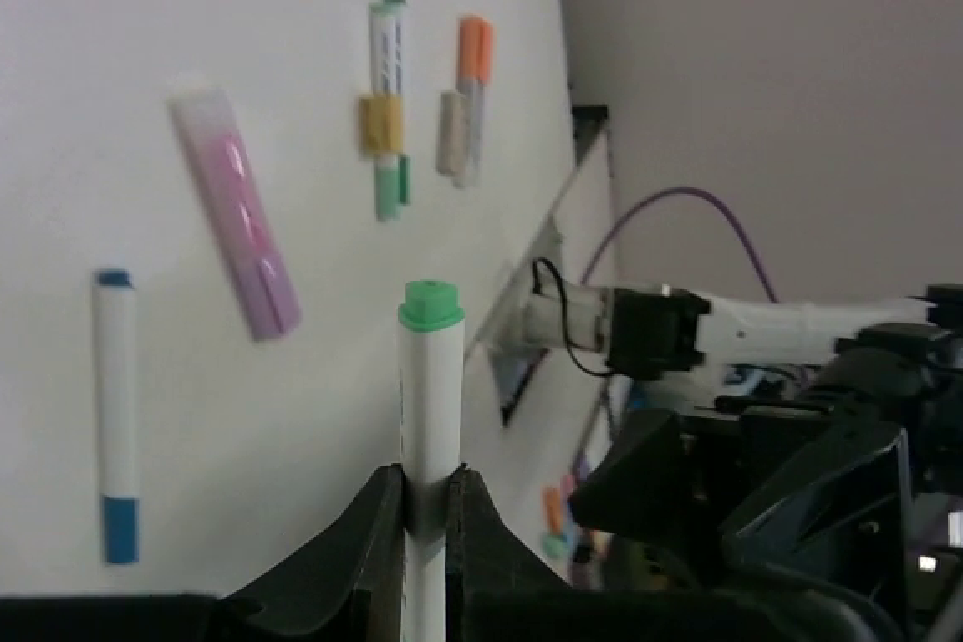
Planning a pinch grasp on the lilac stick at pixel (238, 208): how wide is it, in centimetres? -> 2.5
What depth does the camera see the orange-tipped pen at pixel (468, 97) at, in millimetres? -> 482
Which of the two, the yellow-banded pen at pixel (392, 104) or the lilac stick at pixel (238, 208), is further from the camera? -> yellow-banded pen
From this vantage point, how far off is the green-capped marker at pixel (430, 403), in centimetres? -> 13.1
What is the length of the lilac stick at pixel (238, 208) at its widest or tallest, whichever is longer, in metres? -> 0.116
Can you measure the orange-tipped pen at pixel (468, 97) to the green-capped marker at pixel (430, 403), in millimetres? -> 417
